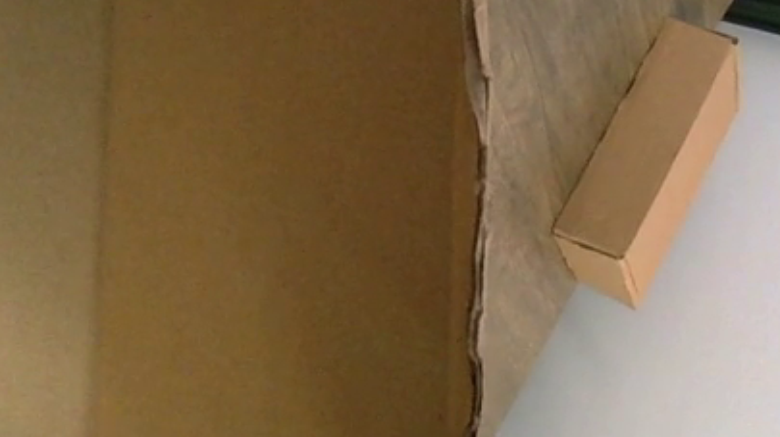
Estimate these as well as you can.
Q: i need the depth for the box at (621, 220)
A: Approximately 49 cm
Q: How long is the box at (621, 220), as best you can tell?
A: Approximately 20 cm
